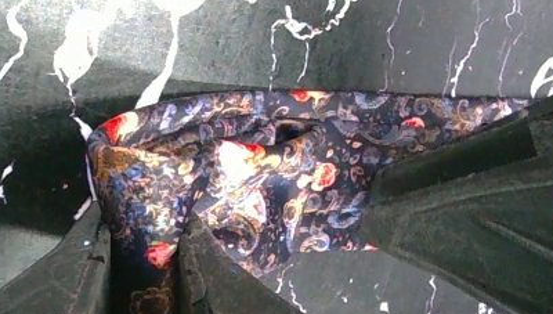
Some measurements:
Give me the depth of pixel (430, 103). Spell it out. two hundred thirty-one millimetres
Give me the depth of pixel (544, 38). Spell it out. two hundred eighty-one millimetres
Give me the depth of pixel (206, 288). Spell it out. ninety-two millimetres
